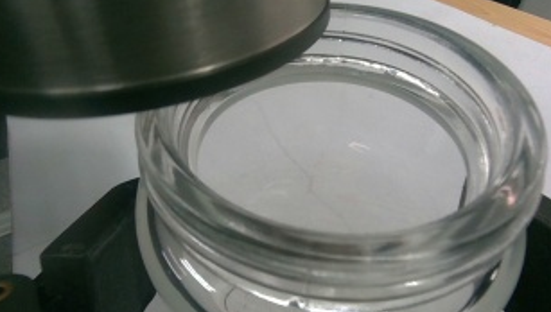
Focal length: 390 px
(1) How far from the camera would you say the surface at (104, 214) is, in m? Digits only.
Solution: 0.077
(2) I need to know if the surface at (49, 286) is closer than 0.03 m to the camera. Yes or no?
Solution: No.
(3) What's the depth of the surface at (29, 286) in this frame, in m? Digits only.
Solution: 0.063
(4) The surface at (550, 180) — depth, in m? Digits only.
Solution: 0.260
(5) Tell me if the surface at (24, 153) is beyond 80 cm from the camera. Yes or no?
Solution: No.
